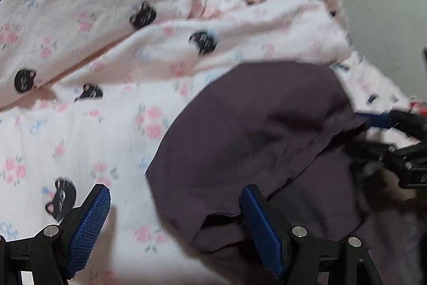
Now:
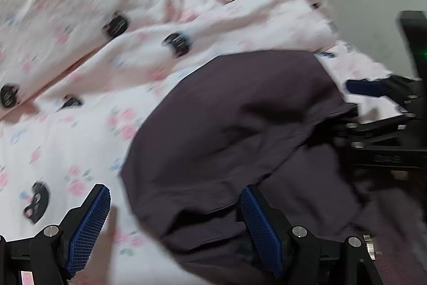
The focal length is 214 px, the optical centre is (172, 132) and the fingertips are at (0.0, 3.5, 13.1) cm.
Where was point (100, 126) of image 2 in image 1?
[126, 124]
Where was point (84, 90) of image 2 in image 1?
[104, 80]
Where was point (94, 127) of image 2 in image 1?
[120, 124]
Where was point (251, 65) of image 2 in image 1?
[276, 76]
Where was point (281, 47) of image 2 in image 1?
[301, 56]
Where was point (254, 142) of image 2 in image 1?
[277, 149]
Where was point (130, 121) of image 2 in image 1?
[157, 121]
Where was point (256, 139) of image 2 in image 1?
[279, 146]
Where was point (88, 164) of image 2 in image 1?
[114, 162]
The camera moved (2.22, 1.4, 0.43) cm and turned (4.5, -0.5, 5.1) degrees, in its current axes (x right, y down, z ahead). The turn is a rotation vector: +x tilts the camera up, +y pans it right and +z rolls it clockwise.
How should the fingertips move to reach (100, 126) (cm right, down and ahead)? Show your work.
In image 1: (126, 124)
Lens distortion: too large to triangulate
Estimated depth ≈ 16.0 cm
Right of the camera ≈ -5.7 cm
Down from the camera ≈ -0.4 cm
From the fingertips = (right, down, depth) - fingertips = (-5.7, -0.4, 16.0) - (0.0, 3.5, 13.1) = (-5.7, -3.9, 2.9) cm
Between the fingers? no
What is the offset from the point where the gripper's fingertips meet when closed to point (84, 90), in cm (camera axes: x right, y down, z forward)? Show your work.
In image 1: (104, 80)
Lens distortion: too large to triangulate
Estimated depth ≈ 21.9 cm
Right of the camera ≈ -9.8 cm
Down from the camera ≈ -4.6 cm
From the fingertips = (right, down, depth) - fingertips = (-9.8, -4.6, 21.9) - (0.0, 3.5, 13.1) = (-9.8, -8.1, 8.8) cm
Between the fingers? no
